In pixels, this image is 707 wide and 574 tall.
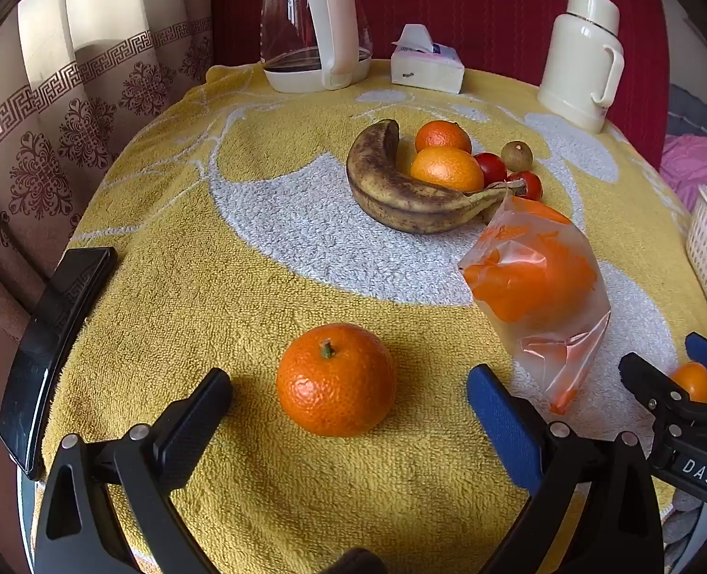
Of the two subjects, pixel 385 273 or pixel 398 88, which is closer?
pixel 385 273

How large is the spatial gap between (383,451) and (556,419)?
0.076 meters

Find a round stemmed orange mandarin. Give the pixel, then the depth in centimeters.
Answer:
(336, 380), 7.9 centimeters

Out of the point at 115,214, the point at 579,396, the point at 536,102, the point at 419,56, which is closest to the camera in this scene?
the point at 579,396

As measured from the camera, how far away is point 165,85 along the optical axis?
0.444 metres

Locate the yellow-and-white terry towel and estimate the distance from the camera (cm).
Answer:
[257, 269], 14.2 cm

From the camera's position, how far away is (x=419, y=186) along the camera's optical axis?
0.447ft

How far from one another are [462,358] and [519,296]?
40 mm

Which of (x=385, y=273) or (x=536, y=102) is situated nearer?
(x=385, y=273)

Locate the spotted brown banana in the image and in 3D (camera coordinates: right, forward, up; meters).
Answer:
(408,188), at (0.027, 0.136, 0.048)

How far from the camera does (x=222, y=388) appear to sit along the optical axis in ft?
0.315

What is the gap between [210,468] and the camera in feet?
0.277

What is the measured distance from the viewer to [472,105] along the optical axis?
10.26 inches

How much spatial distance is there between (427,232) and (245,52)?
3.230ft

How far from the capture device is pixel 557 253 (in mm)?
82

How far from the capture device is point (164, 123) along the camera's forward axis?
25.1cm

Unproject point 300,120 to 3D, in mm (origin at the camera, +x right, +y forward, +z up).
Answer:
(-48, 231, 152)

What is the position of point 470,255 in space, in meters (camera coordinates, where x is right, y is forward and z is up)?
(0.039, 0.092, 0.010)

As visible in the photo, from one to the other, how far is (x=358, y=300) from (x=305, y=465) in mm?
75

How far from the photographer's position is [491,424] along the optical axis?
8.3 cm
